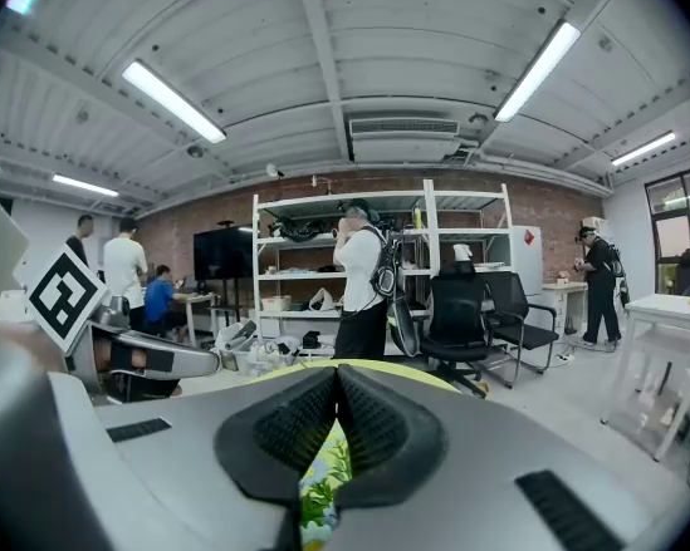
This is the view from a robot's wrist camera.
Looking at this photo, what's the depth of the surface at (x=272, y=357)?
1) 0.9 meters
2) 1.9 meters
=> 2) 1.9 meters
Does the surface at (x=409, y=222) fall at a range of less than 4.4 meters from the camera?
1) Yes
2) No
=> 1) Yes
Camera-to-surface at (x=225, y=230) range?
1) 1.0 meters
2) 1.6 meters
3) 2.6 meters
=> 3) 2.6 meters
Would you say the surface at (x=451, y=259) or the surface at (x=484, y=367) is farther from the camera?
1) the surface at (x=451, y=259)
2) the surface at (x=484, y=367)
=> 1) the surface at (x=451, y=259)
